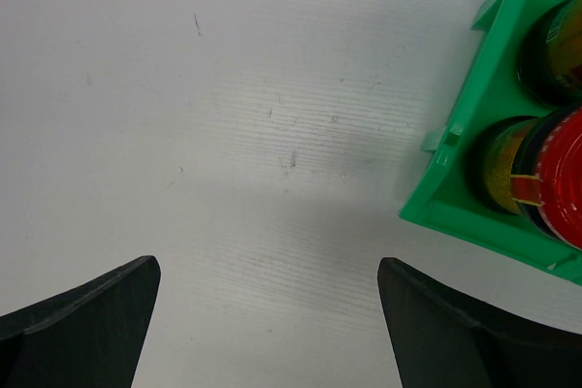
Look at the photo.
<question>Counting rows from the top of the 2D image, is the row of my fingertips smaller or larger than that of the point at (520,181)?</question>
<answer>larger</answer>
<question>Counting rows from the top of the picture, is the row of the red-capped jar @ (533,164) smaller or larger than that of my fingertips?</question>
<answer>smaller</answer>
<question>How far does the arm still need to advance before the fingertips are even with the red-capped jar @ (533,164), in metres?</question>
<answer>0.036 metres</answer>
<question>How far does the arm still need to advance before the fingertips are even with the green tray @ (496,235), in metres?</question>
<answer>0.066 metres</answer>
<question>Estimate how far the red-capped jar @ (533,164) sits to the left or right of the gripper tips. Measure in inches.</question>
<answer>4.3 inches right</answer>
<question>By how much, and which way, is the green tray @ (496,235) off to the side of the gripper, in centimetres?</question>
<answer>14.3 centimetres right</answer>
